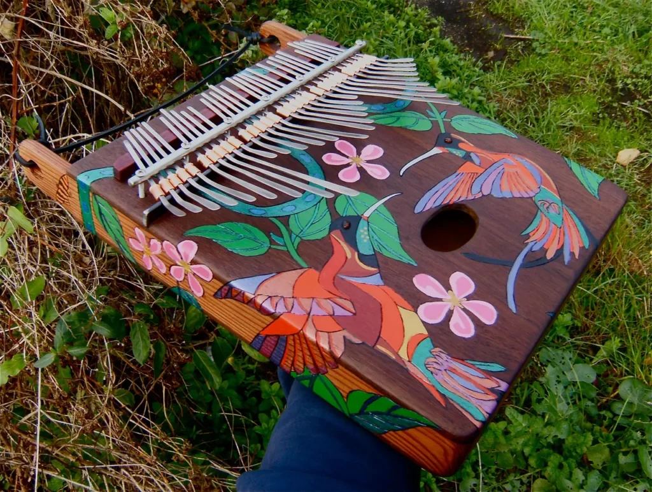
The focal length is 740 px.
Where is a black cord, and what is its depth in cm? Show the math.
Location: (155, 109)
Edge pixels: (21, 164), (274, 37)
Apparent size = sqrt((274 - 21)^2 + (164 - 37)^2) = 283 px
Actual size: about 22.7 cm
Depth = focal length * actual size / apparent size = 740 * 22.7 / 283 = 59.4 cm
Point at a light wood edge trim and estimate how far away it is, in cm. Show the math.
Location: (238, 313)
Edge pixels: (20, 150), (453, 470)
Apparent size = sqrt((453 - 20)^2 + (470 - 150)^2) = 538 px
Actual size: about 35.7 cm
Depth = focal length * actual size / apparent size = 740 * 35.7 / 538 = 49.1 cm
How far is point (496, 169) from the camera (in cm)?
54.8
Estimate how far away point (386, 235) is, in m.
0.503
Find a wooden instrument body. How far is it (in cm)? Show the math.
Location: (399, 266)
Edge pixels: (29, 174), (568, 293)
Apparent size = sqrt((568 - 29)^2 + (293 - 174)^2) = 552 px
Actual size: about 36.8 cm
Depth = focal length * actual size / apparent size = 740 * 36.8 / 552 = 49.3 cm
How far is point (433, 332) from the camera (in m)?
0.457
